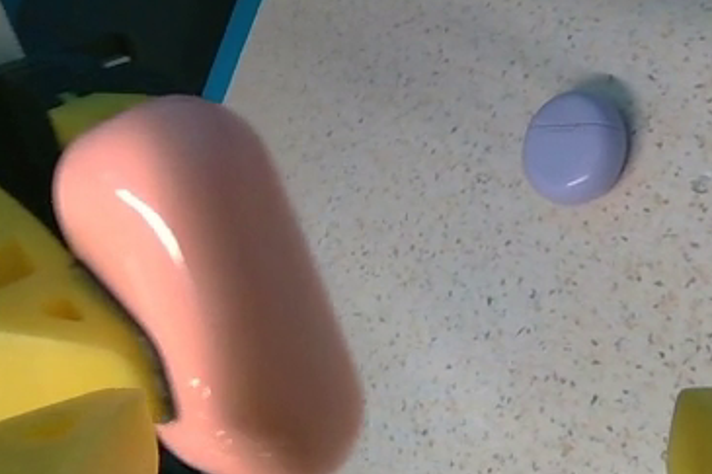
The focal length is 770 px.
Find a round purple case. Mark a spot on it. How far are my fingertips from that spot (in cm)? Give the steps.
Where the fingertips would meet: pixel (410, 426), depth ≈ 9.3 cm
Round purple case: pixel (578, 147), depth ≈ 31.5 cm
Forward = object depth - fingertip depth = 31.5 - 9.3 = 22.2 cm
Right of the fingertips ≈ 7.3 cm
Down from the fingertips ≈ -3.3 cm
Distance = √(forward² + right² + down²) = √(22.2² + 7.3² + (-3.3)²) = 23.6 cm
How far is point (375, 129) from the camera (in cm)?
47.2
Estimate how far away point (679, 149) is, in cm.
30.1
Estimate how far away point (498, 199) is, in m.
0.374
